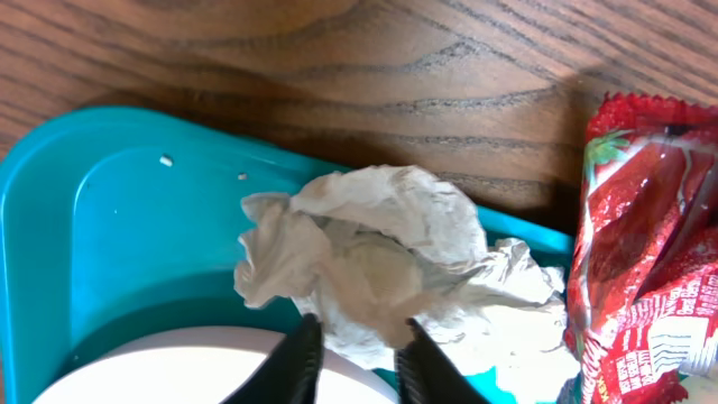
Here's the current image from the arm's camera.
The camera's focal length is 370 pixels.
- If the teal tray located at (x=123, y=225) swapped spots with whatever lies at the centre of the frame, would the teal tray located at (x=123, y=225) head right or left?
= right
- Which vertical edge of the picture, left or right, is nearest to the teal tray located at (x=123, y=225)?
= left
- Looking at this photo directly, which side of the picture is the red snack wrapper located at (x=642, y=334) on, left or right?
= right
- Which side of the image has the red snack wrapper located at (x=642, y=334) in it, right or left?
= right
